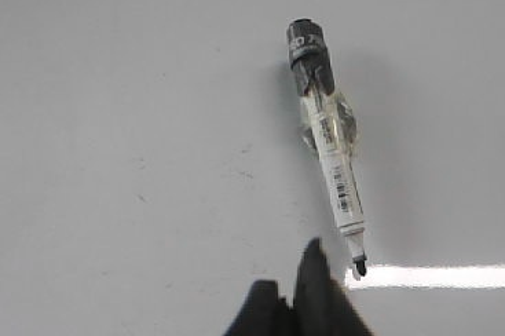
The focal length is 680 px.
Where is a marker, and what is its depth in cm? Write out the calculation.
Pixel: (329, 121)
Edge pixels: (308, 19), (358, 275)
Apparent size = sqrt((358 - 308)^2 + (275 - 19)^2) = 261 px
Actual size: about 13.5 cm
Depth = focal length * actual size / apparent size = 680 * 13.5 / 261 = 35.2 cm
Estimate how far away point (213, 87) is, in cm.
37.5
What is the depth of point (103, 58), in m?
0.378
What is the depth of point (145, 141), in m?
0.369
